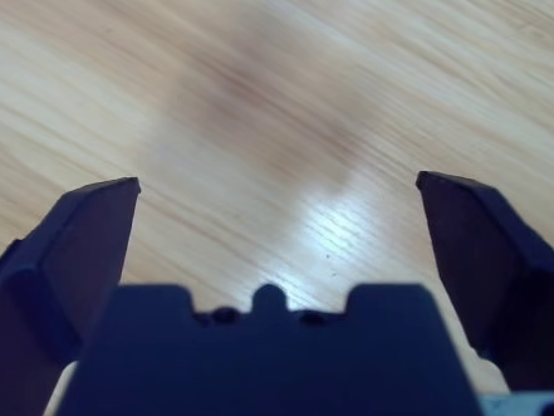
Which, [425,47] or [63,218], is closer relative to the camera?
[63,218]

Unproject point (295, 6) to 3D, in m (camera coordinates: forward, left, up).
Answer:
(0.201, -0.010, 0.110)

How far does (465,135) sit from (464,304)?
14.4cm

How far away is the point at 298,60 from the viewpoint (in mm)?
205

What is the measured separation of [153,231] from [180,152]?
0.163 feet

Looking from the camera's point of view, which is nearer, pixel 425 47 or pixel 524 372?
pixel 524 372

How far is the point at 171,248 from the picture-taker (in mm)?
221

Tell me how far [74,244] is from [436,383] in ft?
0.246

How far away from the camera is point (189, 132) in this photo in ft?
0.694

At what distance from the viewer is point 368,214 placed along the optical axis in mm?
217

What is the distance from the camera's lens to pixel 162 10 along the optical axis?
0.663ft

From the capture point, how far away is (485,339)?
84 millimetres

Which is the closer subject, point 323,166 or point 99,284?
point 99,284

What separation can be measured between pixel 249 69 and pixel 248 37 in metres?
0.017

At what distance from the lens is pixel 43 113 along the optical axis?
211mm

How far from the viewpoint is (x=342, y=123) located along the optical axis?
209 millimetres

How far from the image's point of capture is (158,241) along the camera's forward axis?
0.221m

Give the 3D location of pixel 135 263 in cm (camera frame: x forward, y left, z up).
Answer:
(22.3, 8.5, -3.3)

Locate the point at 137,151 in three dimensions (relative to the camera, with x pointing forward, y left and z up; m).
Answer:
(0.213, 0.081, 0.033)

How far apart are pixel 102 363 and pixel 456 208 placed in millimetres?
87

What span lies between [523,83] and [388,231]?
10.8 centimetres
